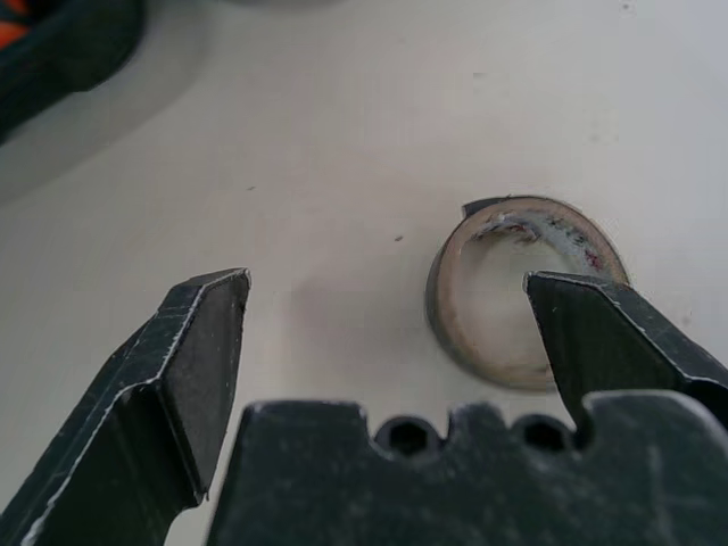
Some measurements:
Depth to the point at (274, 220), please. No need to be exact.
~13 centimetres.
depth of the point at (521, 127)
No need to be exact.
~14 centimetres.
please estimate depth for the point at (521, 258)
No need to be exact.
~13 centimetres.
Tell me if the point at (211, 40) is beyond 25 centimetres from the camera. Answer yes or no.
No.
